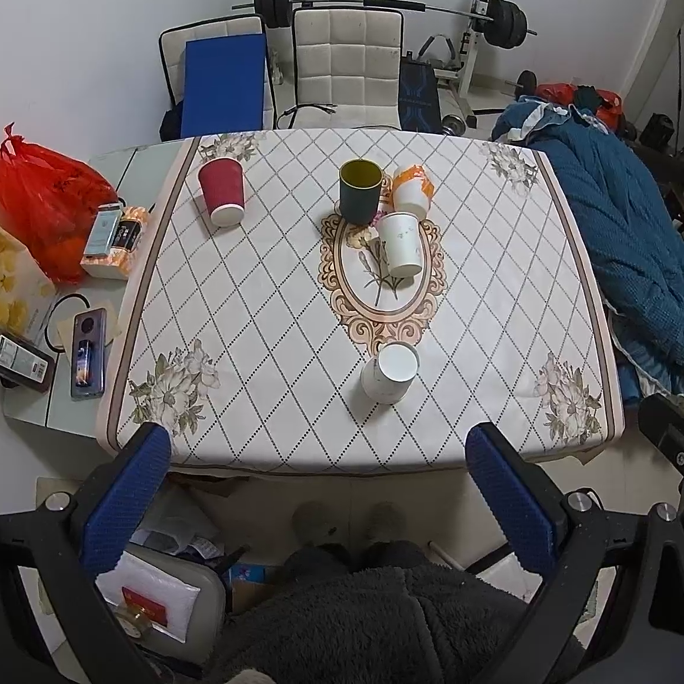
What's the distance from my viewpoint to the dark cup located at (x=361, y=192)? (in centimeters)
53.4 centimeters
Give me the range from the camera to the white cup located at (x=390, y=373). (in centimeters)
42.7 centimeters
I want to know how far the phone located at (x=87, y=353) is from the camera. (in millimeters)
526 millimeters
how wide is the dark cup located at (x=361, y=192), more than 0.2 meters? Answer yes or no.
no
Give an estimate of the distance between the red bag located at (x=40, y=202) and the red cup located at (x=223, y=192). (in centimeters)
35.5 centimeters
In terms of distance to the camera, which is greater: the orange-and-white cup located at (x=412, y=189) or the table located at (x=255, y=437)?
the orange-and-white cup
